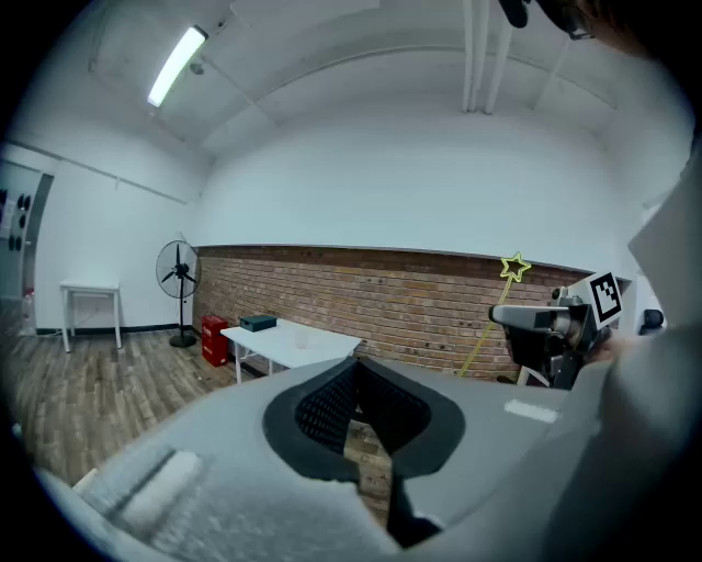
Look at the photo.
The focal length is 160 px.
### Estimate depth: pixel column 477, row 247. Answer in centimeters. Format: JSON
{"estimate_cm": 87.1}

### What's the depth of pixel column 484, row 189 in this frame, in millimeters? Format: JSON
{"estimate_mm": 859}

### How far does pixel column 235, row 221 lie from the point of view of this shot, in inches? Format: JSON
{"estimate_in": 63.9}

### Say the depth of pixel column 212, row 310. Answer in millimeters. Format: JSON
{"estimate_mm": 1919}

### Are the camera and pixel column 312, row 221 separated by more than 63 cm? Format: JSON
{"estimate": true}

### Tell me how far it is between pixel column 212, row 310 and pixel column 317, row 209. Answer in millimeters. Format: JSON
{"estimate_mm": 2089}

